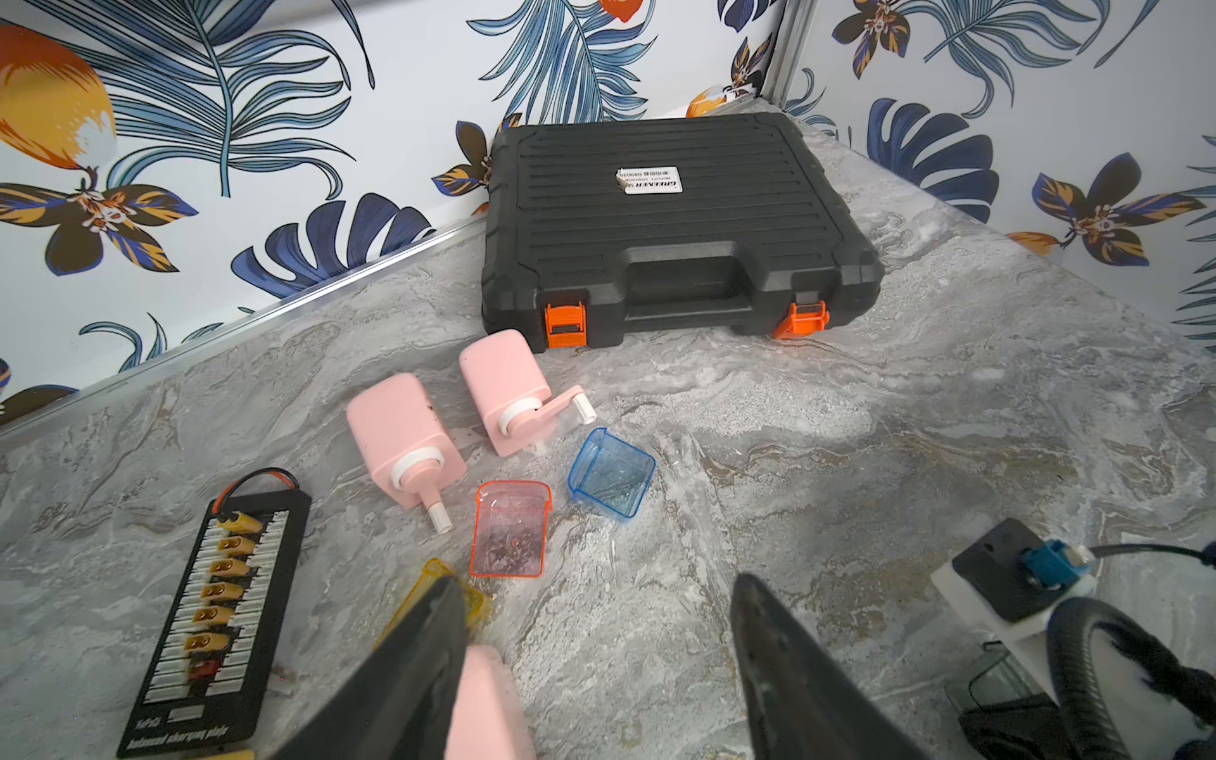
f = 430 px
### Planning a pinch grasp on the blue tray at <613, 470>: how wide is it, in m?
0.064 m

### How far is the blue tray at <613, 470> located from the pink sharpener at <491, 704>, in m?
0.175 m

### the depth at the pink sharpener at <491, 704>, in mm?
211 mm

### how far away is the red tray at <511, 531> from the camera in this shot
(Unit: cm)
33.1 cm

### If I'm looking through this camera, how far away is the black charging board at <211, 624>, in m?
0.280 m

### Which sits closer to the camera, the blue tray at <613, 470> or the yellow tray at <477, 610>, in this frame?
the yellow tray

